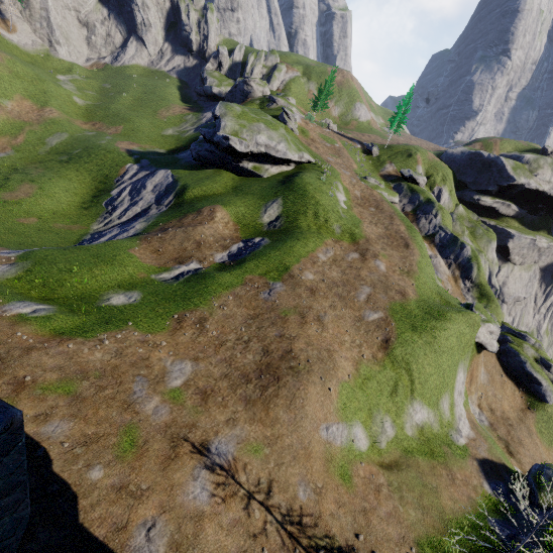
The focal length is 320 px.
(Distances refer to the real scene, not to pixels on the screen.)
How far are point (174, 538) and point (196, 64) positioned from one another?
86.0 meters

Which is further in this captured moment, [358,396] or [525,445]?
[525,445]

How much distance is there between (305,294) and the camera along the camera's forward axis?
25300 millimetres

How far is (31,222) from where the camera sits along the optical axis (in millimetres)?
34854

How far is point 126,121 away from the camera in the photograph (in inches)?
2260

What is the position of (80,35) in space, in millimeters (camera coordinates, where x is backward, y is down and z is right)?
(-70118, -50861, -41702)

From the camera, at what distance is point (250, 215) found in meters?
34.8

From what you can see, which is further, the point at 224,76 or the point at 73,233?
the point at 224,76

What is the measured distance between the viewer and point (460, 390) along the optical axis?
27.9m

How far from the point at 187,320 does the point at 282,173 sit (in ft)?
87.8

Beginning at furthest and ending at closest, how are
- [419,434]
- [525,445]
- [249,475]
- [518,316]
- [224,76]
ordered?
[224,76]
[518,316]
[525,445]
[419,434]
[249,475]

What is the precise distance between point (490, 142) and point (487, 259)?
28.1 meters

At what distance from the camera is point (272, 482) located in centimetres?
1471

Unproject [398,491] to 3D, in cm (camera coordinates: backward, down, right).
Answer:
(-1748, 1196, 672)

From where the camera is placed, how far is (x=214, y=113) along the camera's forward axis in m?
40.0

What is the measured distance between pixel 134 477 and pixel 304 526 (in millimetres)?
7556

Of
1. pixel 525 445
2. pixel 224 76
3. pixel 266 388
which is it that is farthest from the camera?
pixel 224 76

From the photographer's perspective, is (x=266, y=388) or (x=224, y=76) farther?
(x=224, y=76)

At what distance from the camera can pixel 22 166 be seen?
4349cm

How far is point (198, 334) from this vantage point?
67.1 feet

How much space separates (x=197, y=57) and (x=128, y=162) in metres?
44.1

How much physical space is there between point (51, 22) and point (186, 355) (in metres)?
80.2

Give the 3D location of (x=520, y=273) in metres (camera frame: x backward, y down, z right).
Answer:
(-62.06, -0.36, 46.09)
